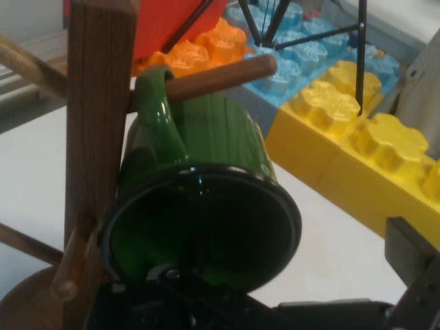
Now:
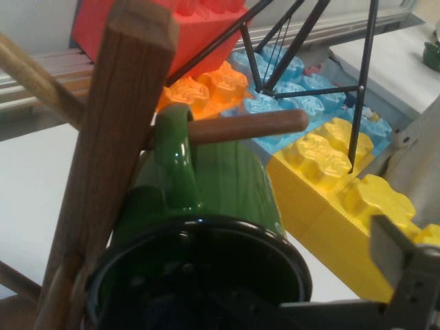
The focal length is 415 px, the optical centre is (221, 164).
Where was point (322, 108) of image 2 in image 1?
[325, 53]
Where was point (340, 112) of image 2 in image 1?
[345, 54]
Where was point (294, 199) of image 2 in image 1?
[306, 148]
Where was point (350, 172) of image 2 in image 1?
[360, 113]
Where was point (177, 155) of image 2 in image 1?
[158, 113]
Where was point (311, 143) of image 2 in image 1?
[316, 90]
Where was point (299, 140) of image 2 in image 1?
[304, 89]
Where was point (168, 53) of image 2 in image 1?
[130, 16]
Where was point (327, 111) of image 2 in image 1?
[331, 55]
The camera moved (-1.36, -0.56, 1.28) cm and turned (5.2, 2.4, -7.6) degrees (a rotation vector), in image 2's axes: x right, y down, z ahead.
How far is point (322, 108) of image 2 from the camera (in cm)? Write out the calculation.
Same point in image 1: (325, 53)
Lens distortion: small
Without the rotation = (325, 53) rotated by (-5.2, -2.4, 7.6) degrees = (316, 106)
Disparity in x = 316 - 322 = -6 px, too small to triangulate
Depth by eye ~ 111.7 cm
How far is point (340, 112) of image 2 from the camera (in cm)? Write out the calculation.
Same point in image 1: (345, 54)
Lens distortion: small
Without the rotation = (345, 54) rotated by (-5.2, -2.4, 7.6) degrees = (335, 110)
Disparity in x = 335 - 340 = -5 px, too small to triangulate
Depth by eye ~ 124.3 cm
